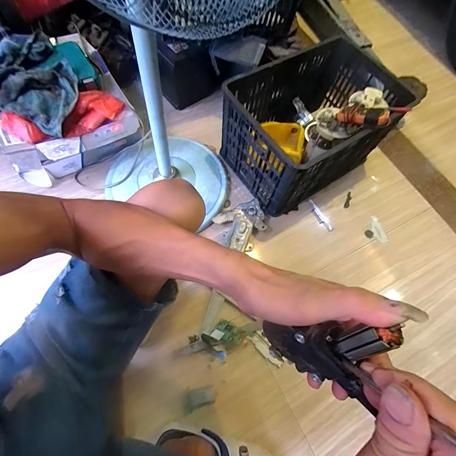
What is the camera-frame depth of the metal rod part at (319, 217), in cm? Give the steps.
Opposite edges: (308, 201), (332, 230)
Real size parallel to the image plane ~ 13.2 cm
Size in the image = sqrt((332 - 308)**2 + (230 - 201)**2) = 38 px
Focal length ~ 260 px
Distance from the camera = focal length * real size / size in the image = 260 * 13.2 / 38 = 90.3 cm
